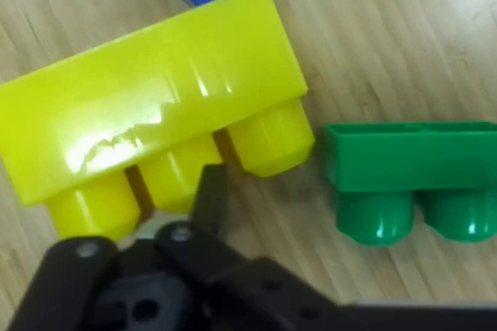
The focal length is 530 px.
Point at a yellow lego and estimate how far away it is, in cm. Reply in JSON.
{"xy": [124, 107], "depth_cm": 16.1}
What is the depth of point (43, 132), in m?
0.16
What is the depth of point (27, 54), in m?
0.19
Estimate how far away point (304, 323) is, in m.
0.08
